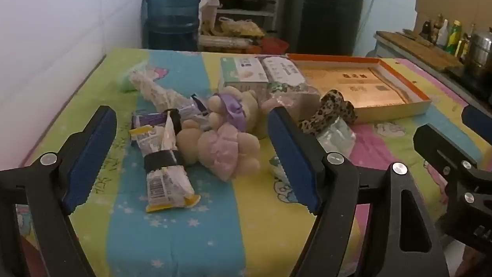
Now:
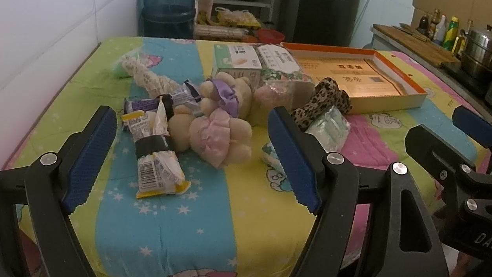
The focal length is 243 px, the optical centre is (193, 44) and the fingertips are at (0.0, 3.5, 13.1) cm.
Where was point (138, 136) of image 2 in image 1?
[147, 151]
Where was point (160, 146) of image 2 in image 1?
[169, 161]
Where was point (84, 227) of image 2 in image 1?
[95, 240]
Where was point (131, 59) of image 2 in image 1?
[138, 73]
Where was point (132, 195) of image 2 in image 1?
[142, 209]
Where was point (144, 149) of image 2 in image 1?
[153, 164]
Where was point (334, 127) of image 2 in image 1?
[340, 138]
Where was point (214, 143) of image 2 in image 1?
[223, 157]
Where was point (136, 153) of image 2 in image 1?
[144, 168]
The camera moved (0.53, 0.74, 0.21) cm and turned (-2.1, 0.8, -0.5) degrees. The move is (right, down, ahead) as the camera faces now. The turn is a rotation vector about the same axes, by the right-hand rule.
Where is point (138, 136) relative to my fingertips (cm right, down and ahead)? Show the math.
Same point in image 1: (147, 151)
Lens distortion: small
Corrected for the turn = (147, 151) rotated by (2.1, -0.8, 0.5) degrees = (143, 140)
Shift in x = 143 − 138 = 5 px, too small to triangulate
Depth by eye ≈ 24.7 cm
Right of the camera ≈ -6.0 cm
Down from the camera ≈ 10.1 cm
Offset = (right, down, depth) − fingertips = (-6.0, 10.1, 24.7) − (0.0, 3.5, 13.1) = (-6.0, 6.6, 11.6) cm
Would the fingertips close on that exact spot? no
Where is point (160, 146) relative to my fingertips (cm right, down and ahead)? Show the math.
Same point in image 1: (169, 161)
Lens distortion: too large to triangulate
Depth by eye ≈ 23.8 cm
Right of the camera ≈ -3.5 cm
Down from the camera ≈ 10.8 cm
Offset = (right, down, depth) − fingertips = (-3.5, 10.8, 23.8) − (0.0, 3.5, 13.1) = (-3.5, 7.3, 10.7) cm
Would the fingertips close on that exact spot? no
